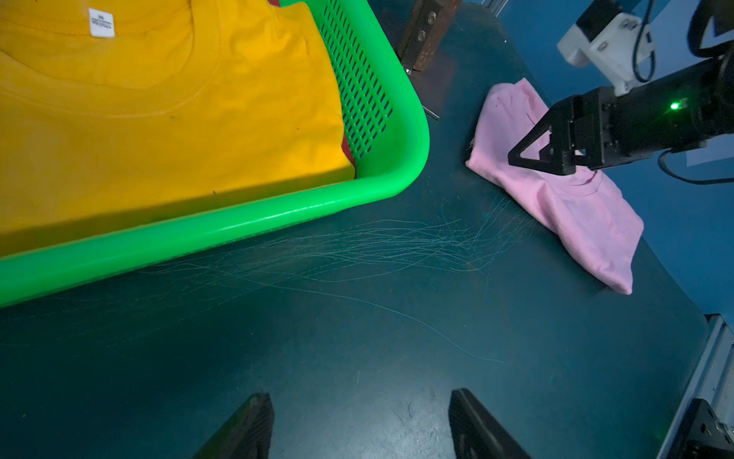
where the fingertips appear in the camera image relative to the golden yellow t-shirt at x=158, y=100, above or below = below
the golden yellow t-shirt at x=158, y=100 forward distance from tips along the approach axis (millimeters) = 156
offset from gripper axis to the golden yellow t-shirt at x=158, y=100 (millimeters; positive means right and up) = [-156, 87]
